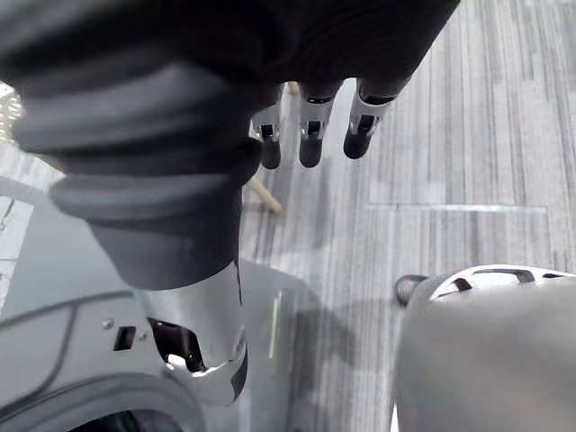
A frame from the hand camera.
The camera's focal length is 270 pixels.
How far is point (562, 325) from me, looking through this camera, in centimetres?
12 centimetres.
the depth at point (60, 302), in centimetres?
16 centimetres.
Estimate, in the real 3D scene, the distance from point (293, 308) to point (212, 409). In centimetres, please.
31 centimetres.
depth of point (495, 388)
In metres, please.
0.11 metres.
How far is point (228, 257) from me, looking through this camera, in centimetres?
7 centimetres.
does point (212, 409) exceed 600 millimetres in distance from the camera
No.
